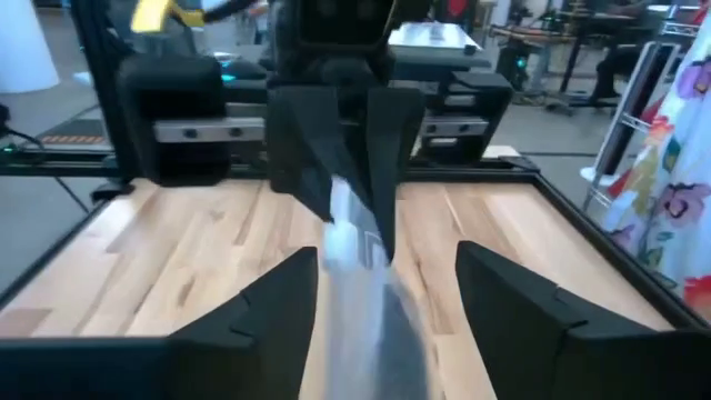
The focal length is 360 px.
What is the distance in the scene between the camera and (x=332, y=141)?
0.153 m

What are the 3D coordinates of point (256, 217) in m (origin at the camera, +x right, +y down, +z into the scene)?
(-0.146, 0.025, 0.547)

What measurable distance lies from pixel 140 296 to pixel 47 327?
0.274 ft

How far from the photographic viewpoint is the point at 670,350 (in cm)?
4.3

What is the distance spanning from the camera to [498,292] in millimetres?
82

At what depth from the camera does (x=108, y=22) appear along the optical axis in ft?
1.674

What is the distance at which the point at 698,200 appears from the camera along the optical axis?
1.087 m

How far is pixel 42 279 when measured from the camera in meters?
0.417

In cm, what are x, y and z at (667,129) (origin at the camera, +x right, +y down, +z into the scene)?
(107.8, -24.4, 122.9)

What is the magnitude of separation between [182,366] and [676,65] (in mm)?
1802

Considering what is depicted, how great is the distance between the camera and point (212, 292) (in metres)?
0.412

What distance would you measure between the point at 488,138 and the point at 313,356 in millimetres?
258

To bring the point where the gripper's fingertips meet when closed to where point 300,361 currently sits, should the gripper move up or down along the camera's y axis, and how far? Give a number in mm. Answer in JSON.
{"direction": "down", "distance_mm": 21}

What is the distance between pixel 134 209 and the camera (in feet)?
1.807

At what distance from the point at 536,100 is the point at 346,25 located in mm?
4755

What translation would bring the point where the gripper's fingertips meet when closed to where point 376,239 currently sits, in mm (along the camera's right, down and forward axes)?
(-2, -5, 20)

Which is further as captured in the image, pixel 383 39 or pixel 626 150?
pixel 626 150

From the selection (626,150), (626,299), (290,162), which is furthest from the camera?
(626,150)

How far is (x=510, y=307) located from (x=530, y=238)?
509mm

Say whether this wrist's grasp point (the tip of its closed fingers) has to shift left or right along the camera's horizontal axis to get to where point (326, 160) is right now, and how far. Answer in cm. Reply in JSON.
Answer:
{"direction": "left", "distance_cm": 2.1}

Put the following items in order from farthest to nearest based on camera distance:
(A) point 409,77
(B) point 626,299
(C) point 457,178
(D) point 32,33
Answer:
(D) point 32,33 > (A) point 409,77 > (C) point 457,178 > (B) point 626,299

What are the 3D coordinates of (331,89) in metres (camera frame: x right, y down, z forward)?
(-0.009, -0.048, 0.158)

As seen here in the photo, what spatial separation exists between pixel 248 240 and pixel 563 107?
4621mm

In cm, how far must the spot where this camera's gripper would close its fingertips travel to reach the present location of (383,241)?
2.2

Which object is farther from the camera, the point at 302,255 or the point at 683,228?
the point at 683,228

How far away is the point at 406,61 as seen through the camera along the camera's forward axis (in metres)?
0.935

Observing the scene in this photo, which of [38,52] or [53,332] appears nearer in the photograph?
[53,332]
